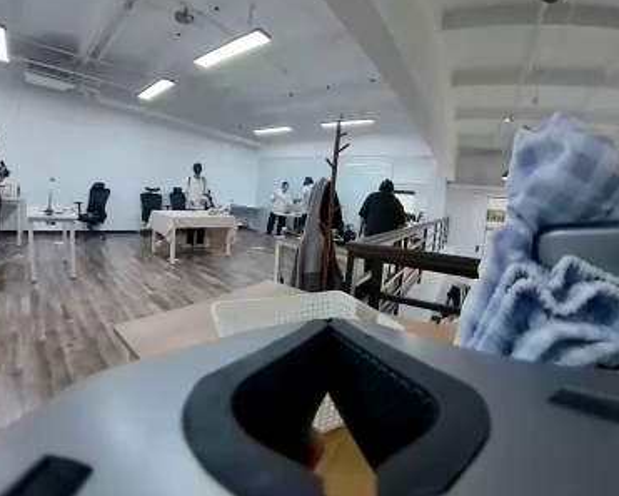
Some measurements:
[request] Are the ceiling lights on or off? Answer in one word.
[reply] On
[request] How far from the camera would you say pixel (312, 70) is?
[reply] 3.90 m.
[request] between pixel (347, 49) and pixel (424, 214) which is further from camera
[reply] Pixel (424, 214).
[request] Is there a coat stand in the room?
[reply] Yes, there is a coat stand in the room.
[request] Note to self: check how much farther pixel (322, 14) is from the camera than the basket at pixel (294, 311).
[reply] 1.71 m.
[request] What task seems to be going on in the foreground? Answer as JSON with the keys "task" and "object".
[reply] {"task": "handling laundry", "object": "blue and white checked cloth"}
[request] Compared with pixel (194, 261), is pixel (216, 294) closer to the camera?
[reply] Yes.
